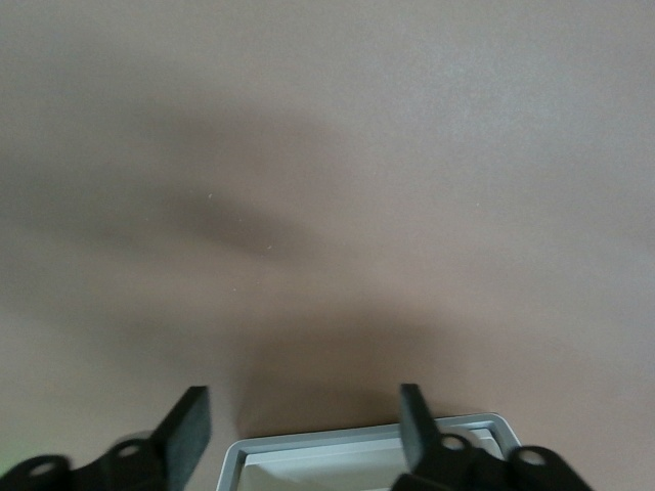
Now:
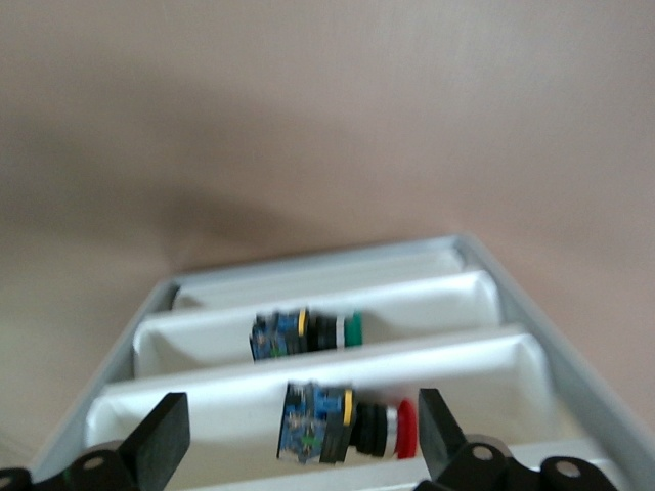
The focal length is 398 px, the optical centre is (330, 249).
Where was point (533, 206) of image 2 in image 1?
[561, 397]
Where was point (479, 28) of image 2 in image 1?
[525, 270]
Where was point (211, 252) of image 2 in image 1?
[275, 420]
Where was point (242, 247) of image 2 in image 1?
[303, 417]
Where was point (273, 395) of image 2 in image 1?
out of view
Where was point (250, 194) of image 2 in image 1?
[317, 378]
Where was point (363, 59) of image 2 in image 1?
[428, 287]
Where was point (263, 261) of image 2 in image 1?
[320, 429]
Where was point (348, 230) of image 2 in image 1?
[399, 409]
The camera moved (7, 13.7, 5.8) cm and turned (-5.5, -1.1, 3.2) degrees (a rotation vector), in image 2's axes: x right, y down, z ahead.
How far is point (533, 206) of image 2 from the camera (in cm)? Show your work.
Match in image 1: (561, 397)
Lens distortion: small
Without the rotation = (561, 397) rotated by (5.5, 1.1, -3.2) degrees = (571, 343)
Shift in y = 343 - 206 = 137 px
Pixels from centre = 343 - 249 = 94 px
Depth = (focal length * move down - pixels from centre * move ahead) / shift = (398 * 13.7 - 94 * 5.8) / 137 = (5452.6 - 545.2) / 137 = 4907.4 / 137 = 35.8 cm
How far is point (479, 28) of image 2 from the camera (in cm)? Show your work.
Match in image 1: (525, 270)
Lens distortion: small
Without the rotation = (525, 270) rotated by (5.5, 1.1, -3.2) degrees = (535, 221)
Shift in y = 221 - 28 = 193 px
Pixels from centre = 221 - 249 = -28 px
Depth = (focal length * move down - pixels from centre * move ahead) / shift = (398 * 13.7 - (-28) * 5.8) / 193 = (5452.6 - (-162.4)) / 193 = 5615 / 193 = 29.1 cm
